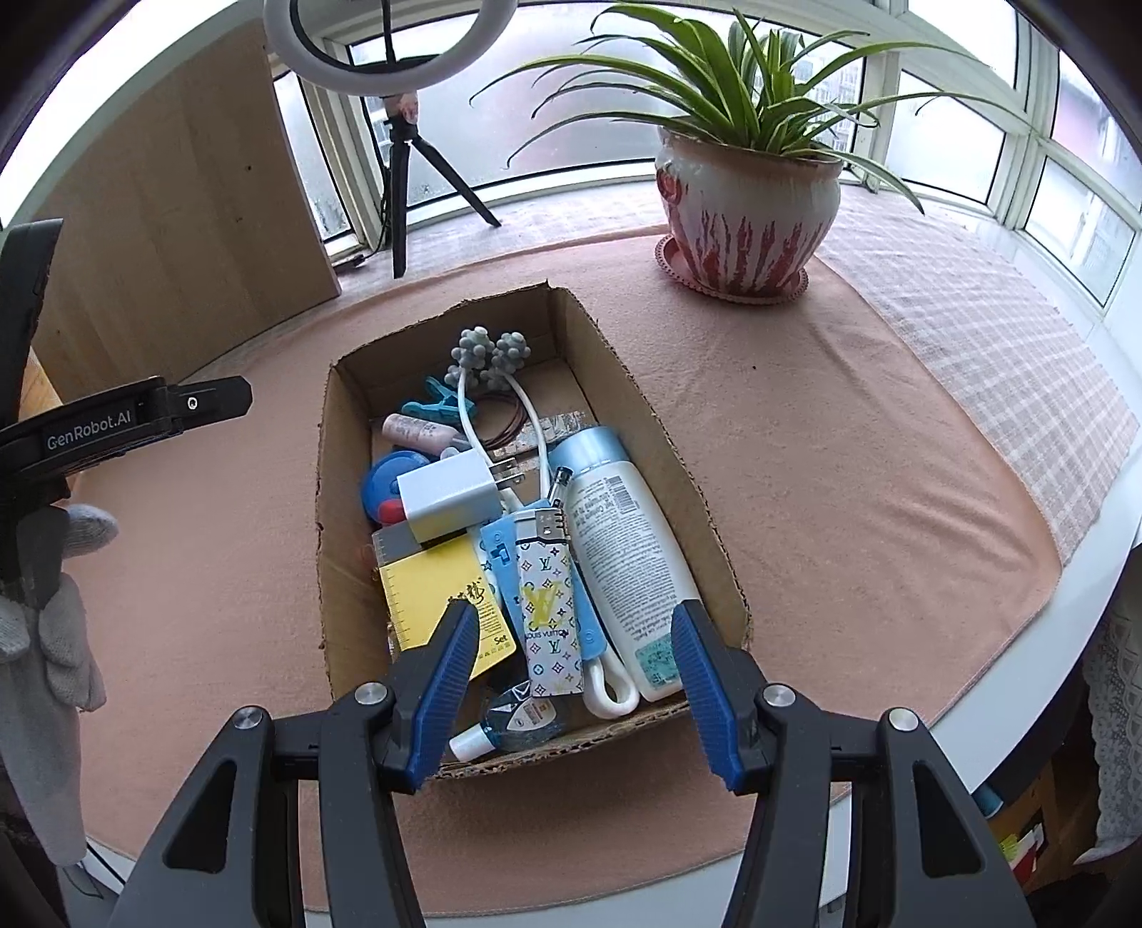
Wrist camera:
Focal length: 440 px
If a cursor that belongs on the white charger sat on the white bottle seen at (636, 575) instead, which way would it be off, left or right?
Right
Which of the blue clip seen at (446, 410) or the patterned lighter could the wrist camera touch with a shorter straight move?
The patterned lighter
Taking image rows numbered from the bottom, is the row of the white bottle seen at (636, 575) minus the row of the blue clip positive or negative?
Negative
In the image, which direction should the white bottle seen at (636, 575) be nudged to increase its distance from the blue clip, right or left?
Right
